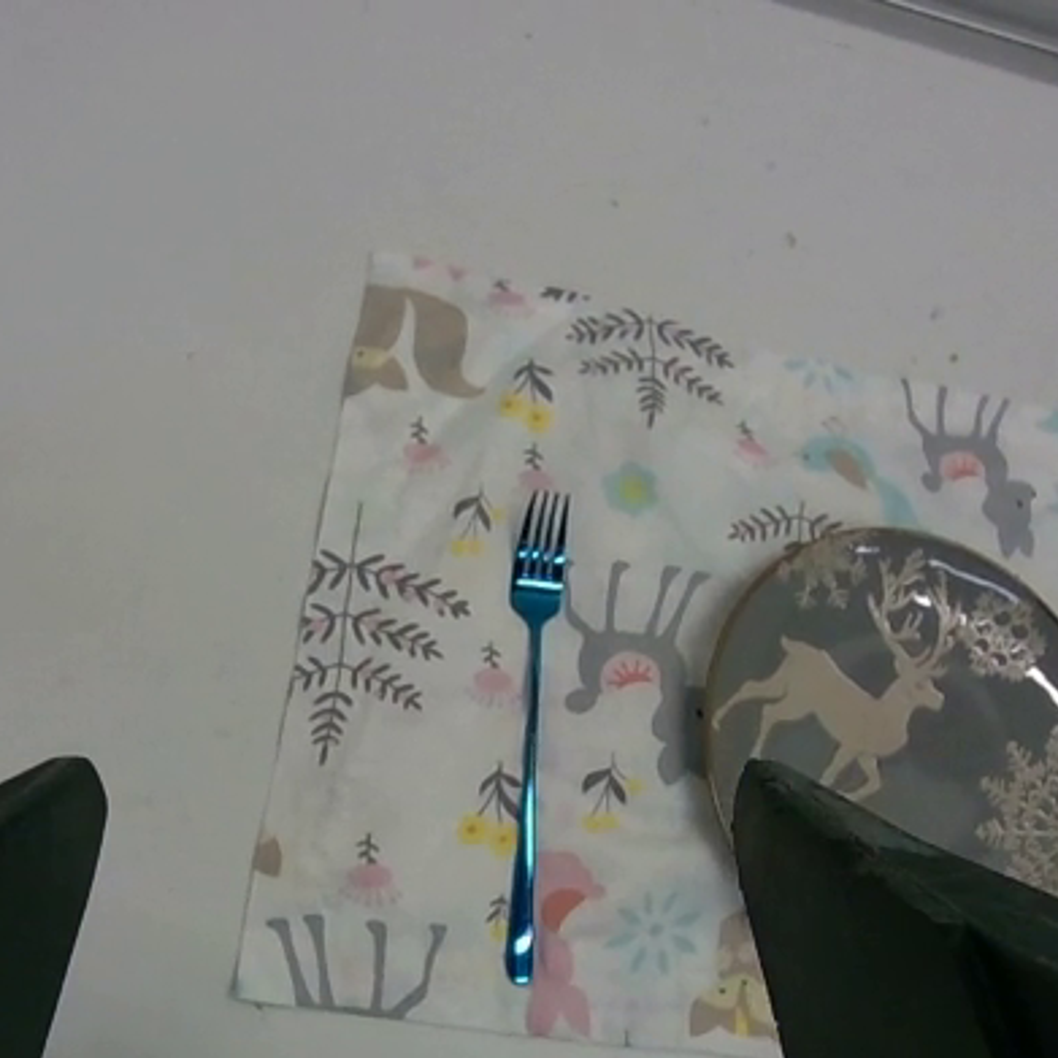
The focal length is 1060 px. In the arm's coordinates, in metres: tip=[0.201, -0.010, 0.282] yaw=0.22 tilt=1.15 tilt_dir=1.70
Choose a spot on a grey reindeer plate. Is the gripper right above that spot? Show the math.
Grey reindeer plate: pixel (888, 664)
Going straight down, the gripper lands at: (314, 887)
Error right in the image ≈ 0.265 m
Error up in the image ≈ 0.102 m
Image right, in the arm's axes = (cos(yaw), sin(yaw)) = (cos(0.22), sin(0.22)) = (0.976, 0.218)
Image up, in the arm's axes = (-sin(yaw), cos(yaw)) = (-0.218, 0.976)
Move = error right × image right + error up × image up = 0.265 × (0.976, 0.218) + 0.102 × (-0.218, 0.976) = (0.236, 0.157) m
Goal = tip + move = (0.201, -0.010) + (0.236, 0.157) = (0.437, 0.147) m
Distance to move = √(0.236² + 0.157²) = 0.283 m
Lined up (within 0.02 m)? 0.283 ≥ 0.02, so no
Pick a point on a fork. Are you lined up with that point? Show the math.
Fork: pixel (539, 556)
Going straight down, the gripper lands at: (314, 887)
Error right in the image ≈ 0.097 m
Error up in the image ≈ 0.146 m
Image right, in the arm's axes = (cos(yaw), sin(yaw)) = (cos(0.22), sin(0.22)) = (0.976, 0.218)
Image up, in the arm's axes = (-sin(yaw), cos(yaw)) = (-0.218, 0.976)
Move = error right × image right + error up × image up = 0.097 × (0.976, 0.218) + 0.146 × (-0.218, 0.976) = (0.063, 0.164) m
Goal = tip + move = (0.201, -0.010) + (0.063, 0.164) = (0.264, 0.154) m
Distance to move = √(0.063² + 0.164²) = 0.176 m
Lined up (within 0.02 m)? 0.176 ≥ 0.02, so no
